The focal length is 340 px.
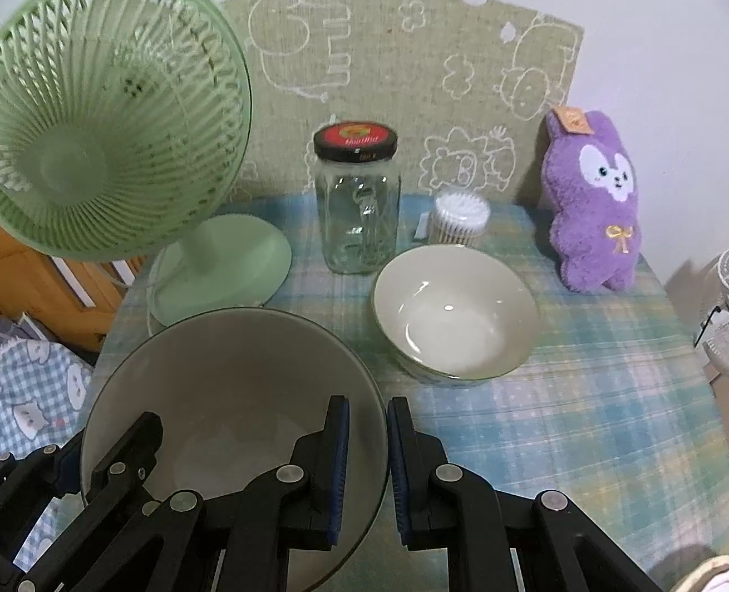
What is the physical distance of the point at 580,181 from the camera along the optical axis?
0.990 feet

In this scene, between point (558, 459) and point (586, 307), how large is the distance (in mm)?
182

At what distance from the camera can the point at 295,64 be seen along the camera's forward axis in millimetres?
304

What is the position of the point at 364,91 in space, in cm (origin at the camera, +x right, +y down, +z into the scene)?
(0.0, -22.7, 33.2)

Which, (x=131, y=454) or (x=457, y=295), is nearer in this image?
(x=131, y=454)

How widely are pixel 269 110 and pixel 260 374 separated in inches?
12.60

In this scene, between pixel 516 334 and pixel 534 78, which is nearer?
pixel 516 334

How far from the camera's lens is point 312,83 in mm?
323

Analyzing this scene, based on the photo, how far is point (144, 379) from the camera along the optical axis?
5.16 inches

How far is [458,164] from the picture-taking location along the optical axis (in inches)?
15.75

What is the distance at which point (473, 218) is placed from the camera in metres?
0.30

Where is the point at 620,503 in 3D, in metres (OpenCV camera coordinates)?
(0.213, 0.167, 0.185)

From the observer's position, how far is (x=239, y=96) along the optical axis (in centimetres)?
16.0

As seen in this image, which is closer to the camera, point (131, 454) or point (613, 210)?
point (131, 454)

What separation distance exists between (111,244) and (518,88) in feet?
1.39

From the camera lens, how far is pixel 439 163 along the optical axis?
0.40 meters

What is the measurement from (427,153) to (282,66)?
20.0cm
